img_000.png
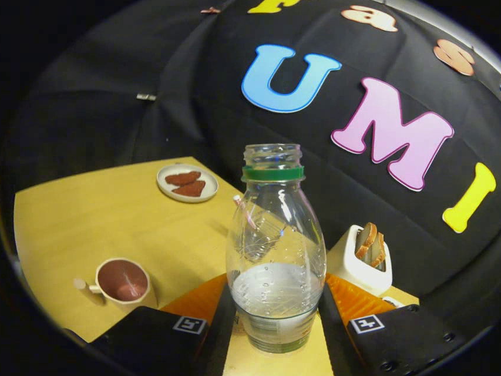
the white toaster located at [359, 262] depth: 25.6 cm
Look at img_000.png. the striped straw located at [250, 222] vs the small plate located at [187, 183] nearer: the striped straw
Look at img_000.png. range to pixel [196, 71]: 73.6 cm
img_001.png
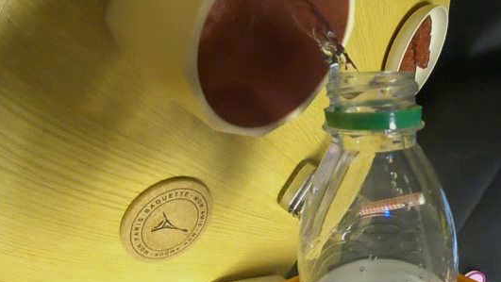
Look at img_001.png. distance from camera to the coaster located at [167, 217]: 25.9 cm
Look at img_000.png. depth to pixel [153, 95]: 82.2 cm
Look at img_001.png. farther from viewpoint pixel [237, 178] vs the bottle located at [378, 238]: pixel [237, 178]
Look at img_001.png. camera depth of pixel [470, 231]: 46.8 cm
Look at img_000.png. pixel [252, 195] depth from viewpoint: 9.5 cm
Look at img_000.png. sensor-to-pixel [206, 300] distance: 9.7 cm
